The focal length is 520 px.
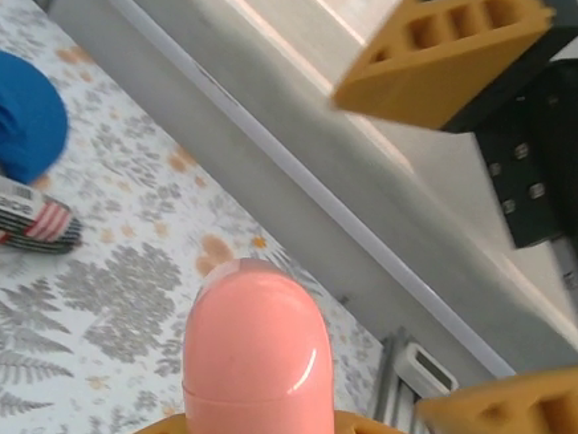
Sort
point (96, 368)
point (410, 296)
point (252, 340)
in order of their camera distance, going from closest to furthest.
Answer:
point (252, 340) < point (96, 368) < point (410, 296)

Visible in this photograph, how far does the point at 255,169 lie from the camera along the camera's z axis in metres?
0.817

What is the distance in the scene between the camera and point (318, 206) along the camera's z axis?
31.86 inches

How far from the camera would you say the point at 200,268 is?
56.2 cm

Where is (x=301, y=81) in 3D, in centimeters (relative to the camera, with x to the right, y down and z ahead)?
(1.7, -19.3, 76.4)

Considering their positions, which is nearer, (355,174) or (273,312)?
(273,312)

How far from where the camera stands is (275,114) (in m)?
0.787

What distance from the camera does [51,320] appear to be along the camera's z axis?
15.29 inches

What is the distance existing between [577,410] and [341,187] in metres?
0.674

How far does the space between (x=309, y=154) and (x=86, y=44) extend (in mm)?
394

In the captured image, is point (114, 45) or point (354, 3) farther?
point (114, 45)

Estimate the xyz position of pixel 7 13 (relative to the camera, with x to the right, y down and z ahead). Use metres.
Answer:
(-0.353, -0.255, 0.643)

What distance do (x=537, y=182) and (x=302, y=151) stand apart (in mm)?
610

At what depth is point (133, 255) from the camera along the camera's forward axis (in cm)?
50.3

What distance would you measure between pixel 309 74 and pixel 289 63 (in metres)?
0.033

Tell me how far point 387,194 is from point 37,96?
0.486m

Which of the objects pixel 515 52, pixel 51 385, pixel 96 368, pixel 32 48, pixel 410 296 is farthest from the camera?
pixel 410 296

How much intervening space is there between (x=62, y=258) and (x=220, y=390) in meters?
0.420

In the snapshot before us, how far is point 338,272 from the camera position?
83.0 centimetres

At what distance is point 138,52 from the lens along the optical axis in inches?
31.77

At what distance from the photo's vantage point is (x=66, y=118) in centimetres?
55.2

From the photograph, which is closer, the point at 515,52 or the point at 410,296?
the point at 515,52

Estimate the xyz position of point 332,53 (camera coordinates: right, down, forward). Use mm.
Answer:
(59, -225, 742)
